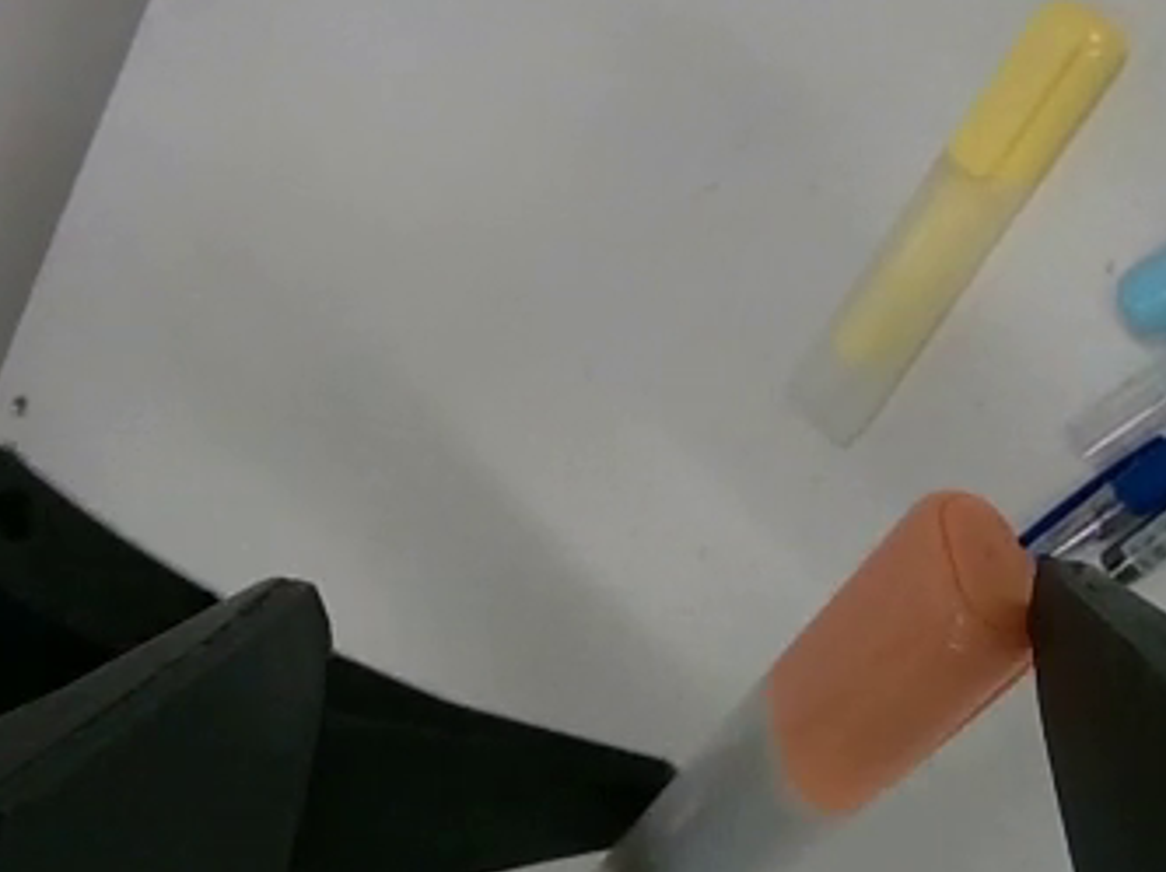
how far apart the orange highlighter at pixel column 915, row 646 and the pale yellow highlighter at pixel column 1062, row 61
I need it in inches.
7.5

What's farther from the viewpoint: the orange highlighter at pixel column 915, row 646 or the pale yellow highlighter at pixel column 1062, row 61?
pale yellow highlighter

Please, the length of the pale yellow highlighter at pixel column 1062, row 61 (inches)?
4.7

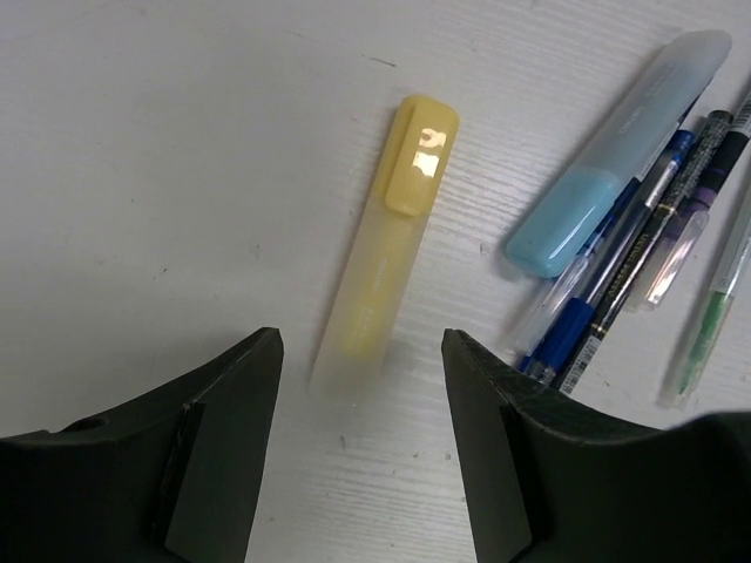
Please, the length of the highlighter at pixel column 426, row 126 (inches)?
4.6

